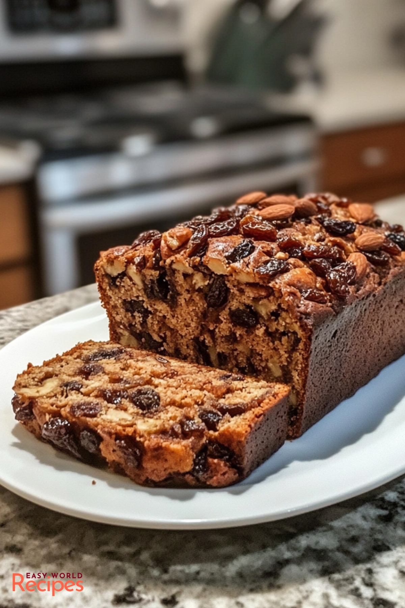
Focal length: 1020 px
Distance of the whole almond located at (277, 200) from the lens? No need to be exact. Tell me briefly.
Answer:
21 inches from the camera.
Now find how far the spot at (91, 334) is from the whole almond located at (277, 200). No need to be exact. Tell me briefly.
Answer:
Somewhere around 5 inches.
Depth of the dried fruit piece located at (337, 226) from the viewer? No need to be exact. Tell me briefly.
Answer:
Somewhere near 20 inches.
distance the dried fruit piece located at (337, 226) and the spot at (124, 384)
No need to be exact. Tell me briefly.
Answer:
Approximately 6 inches.
